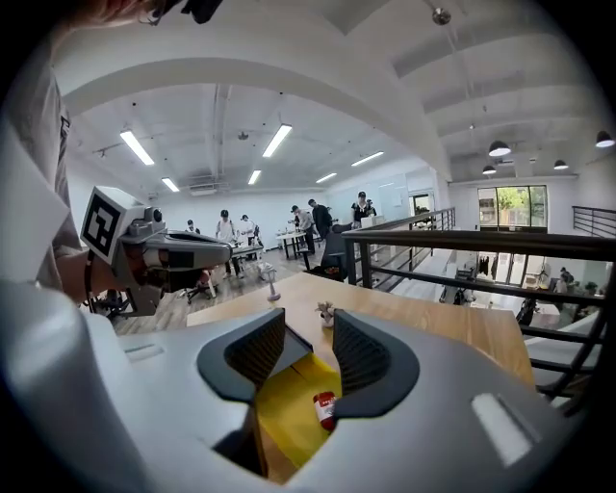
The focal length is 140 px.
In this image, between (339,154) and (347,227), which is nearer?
(347,227)

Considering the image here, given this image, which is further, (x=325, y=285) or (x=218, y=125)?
(x=218, y=125)

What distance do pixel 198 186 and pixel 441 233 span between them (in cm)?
672.6

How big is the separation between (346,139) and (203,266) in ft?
18.03

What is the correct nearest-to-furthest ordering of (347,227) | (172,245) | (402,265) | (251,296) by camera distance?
1. (172,245)
2. (251,296)
3. (402,265)
4. (347,227)

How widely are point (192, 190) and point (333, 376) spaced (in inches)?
265.84

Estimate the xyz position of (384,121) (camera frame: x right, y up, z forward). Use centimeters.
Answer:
(90.3, 141.6, 130.4)

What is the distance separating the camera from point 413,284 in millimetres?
1715

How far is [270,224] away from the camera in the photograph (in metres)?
6.69

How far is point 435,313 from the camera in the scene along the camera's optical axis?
40.7cm

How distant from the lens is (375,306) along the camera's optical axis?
0.55 meters

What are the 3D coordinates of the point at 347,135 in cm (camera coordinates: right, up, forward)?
(127.3, 339.2, 393.5)

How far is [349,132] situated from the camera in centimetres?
377.3

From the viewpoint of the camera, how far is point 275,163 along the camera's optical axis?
531.7 centimetres

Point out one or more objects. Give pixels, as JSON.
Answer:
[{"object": "yellow box", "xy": [279, 410]}, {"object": "bottle", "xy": [326, 408]}]

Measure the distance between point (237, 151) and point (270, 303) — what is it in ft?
16.05

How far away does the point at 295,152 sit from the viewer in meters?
4.71

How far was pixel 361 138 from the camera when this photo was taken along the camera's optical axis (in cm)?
413.6
